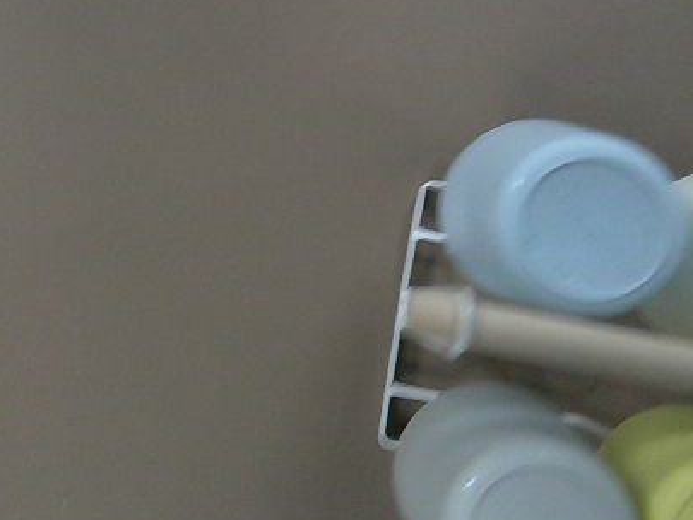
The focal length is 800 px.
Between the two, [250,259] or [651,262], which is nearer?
[651,262]

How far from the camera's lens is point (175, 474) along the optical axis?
44.1 cm

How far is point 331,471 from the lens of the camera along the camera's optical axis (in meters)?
0.439

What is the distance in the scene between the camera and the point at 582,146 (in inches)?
10.65

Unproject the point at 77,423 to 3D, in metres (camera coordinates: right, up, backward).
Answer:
(-0.148, -0.090, -0.441)

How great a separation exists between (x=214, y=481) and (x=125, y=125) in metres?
0.201

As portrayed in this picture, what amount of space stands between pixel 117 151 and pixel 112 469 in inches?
6.88

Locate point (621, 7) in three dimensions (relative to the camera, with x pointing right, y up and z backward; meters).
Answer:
(0.148, 0.136, -0.424)

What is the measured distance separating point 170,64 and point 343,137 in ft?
0.342

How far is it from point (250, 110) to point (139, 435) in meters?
0.189

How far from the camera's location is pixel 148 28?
432 mm

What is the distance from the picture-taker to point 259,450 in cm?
44.1

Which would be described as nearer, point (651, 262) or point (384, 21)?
point (651, 262)

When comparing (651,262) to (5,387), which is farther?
(5,387)

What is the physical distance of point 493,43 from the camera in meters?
0.425

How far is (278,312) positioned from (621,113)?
0.212 metres

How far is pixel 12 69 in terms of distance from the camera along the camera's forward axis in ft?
1.427

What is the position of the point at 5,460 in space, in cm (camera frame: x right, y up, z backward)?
(-18.8, -11.1, -44.1)

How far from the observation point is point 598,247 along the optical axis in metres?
0.272

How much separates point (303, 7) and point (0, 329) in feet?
0.802

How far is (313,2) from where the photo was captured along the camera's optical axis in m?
0.428
